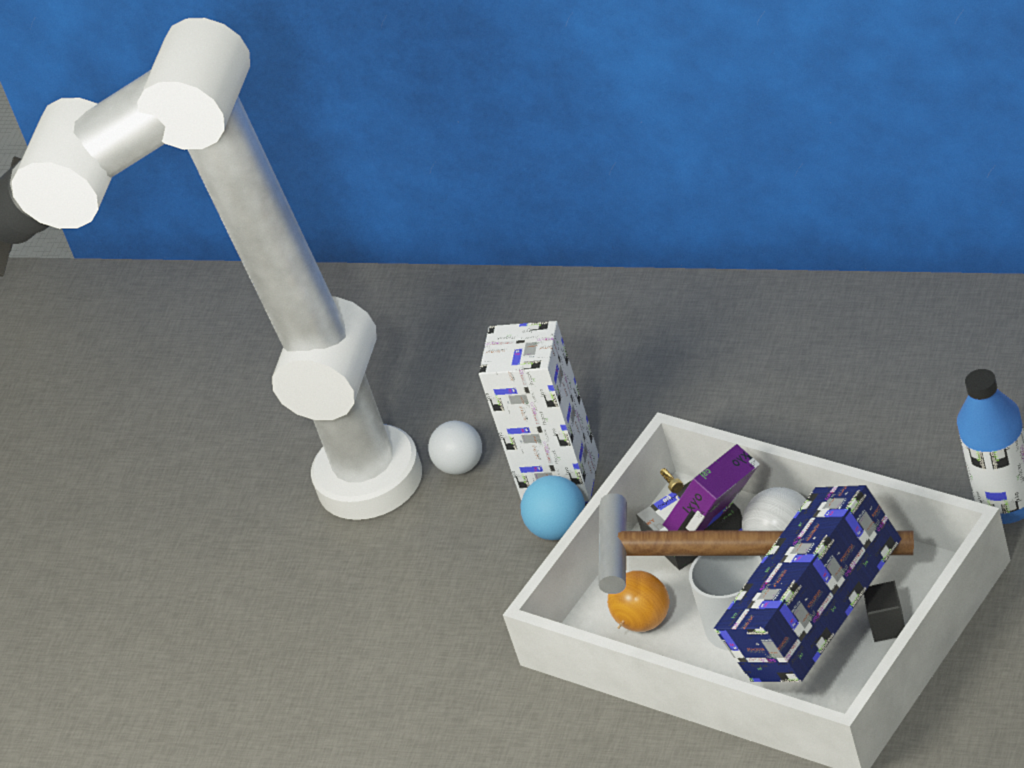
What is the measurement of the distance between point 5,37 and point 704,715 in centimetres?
133.6

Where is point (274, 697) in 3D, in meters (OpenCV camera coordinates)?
(-0.241, 0.319, 4.094)

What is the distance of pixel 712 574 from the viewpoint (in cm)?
400.3

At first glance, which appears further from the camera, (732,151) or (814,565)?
(732,151)

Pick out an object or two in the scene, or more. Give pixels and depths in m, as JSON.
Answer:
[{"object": "hammer", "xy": [679, 543], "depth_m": 3.950}]

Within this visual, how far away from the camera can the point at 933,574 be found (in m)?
3.996

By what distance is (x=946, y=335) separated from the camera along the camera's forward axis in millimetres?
4243

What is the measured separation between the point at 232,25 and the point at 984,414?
1.115 metres

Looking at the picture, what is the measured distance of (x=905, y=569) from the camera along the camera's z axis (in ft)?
13.157

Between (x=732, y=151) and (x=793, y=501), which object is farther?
(x=732, y=151)

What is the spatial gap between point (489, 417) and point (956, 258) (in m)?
0.603

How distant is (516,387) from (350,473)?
0.817 feet

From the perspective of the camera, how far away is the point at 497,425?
4125mm

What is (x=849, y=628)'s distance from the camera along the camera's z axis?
397.1cm

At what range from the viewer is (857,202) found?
14.872 feet

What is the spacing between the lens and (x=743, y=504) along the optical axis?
13.549ft

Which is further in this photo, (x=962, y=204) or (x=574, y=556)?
(x=962, y=204)

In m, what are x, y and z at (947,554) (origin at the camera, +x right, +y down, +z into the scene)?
(0.434, 0.170, 4.011)
